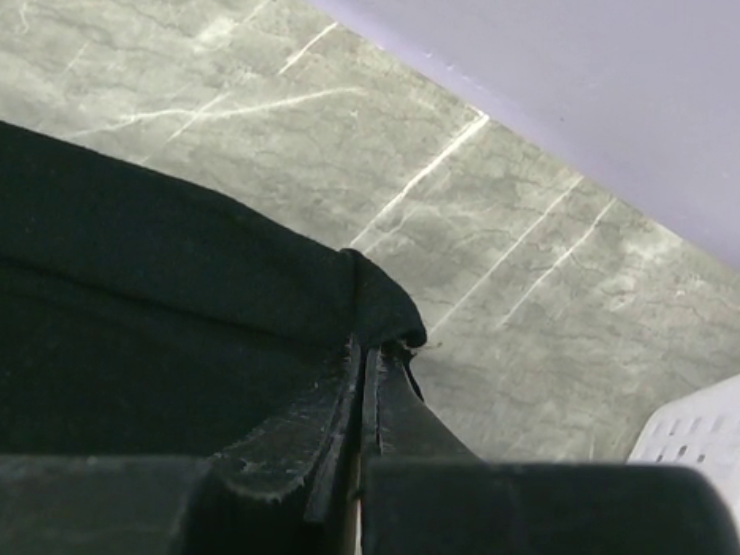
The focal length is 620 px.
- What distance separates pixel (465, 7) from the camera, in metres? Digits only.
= 0.211
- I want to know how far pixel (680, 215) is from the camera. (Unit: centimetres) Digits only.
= 25.2
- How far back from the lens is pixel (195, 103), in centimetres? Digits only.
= 22.4
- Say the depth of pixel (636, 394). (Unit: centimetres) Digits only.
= 24.3
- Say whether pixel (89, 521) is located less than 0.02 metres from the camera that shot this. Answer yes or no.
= no
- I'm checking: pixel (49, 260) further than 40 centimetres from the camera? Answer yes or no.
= no
